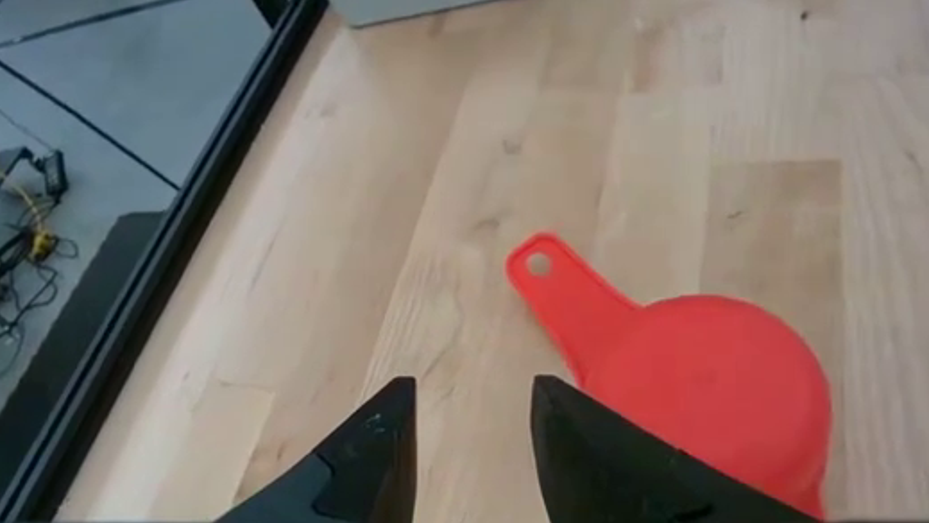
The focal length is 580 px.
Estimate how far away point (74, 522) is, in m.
0.30
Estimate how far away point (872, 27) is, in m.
0.26
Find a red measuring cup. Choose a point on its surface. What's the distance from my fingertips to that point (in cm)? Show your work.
Where the fingertips would meet: at (478, 411), depth ~ 11.0 cm
Red measuring cup: at (707, 385), depth ~ 16.8 cm
Ahead = object depth - fingertip depth = 16.8 - 11.0 = 5.8 cm
Right of the fingertips ~ 7.2 cm
Down from the fingertips ~ 0.3 cm
Straight-line distance = sqrt(ahead**2 + right**2 + down**2) = sqrt(5.8**2 + 7.2**2 + 0.3**2) = 9.3 cm
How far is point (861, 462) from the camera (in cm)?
18.1
